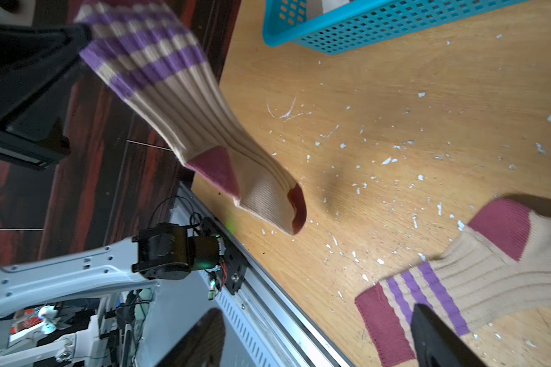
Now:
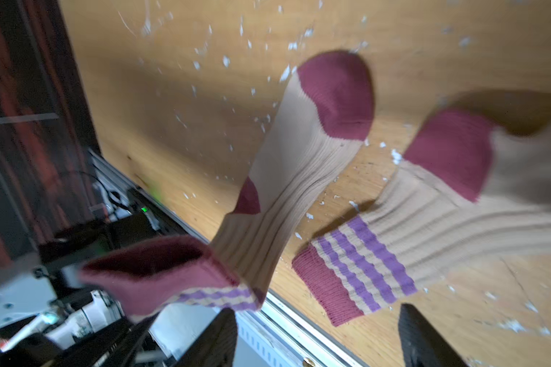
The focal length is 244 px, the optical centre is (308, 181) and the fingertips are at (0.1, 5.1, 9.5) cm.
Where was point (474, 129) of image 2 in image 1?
[517, 210]
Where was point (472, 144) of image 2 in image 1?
[516, 220]
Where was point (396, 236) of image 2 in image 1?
[456, 282]
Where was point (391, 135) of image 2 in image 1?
[459, 210]
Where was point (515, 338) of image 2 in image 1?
out of view
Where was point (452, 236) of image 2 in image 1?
[500, 286]
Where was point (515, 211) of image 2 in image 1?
[547, 271]
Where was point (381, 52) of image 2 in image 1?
[457, 161]
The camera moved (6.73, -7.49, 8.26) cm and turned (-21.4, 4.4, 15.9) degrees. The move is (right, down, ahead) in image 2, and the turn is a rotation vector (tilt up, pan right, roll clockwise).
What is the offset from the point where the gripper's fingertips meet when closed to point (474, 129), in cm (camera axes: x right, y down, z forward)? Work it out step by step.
Same point in image 1: (517, 210)
Lens distortion: small, but non-square pixels can throw off triangulation
Estimated depth ≈ 12.3 cm
Right of the camera ≈ 8.4 cm
Down from the camera ≈ -2.4 cm
From the fingertips = (right, down, depth) − fingertips = (8.4, -2.4, 12.3) − (0.1, 5.1, 9.5) = (8.3, -7.5, 2.8) cm
Is that point where the fingertips would close? no
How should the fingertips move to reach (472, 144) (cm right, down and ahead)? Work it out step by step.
Same point in image 1: (516, 220)
Lens distortion: small, but non-square pixels can throw off triangulation
Estimated depth ≈ 12.5 cm
Right of the camera = (x − centre x) × depth ÷ focal length = (472 − 308) × 12.5 ÷ 244 = 8.4 cm
Down from the camera = (y − centre y) × depth ÷ focal length = (144 − 181) × 12.5 ÷ 244 = -1.9 cm
From the fingertips = (right, down, depth) − fingertips = (8.4, -1.9, 12.5) − (0.1, 5.1, 9.5) = (8.3, -7.0, 3.0) cm
Is that point where the fingertips would close? no
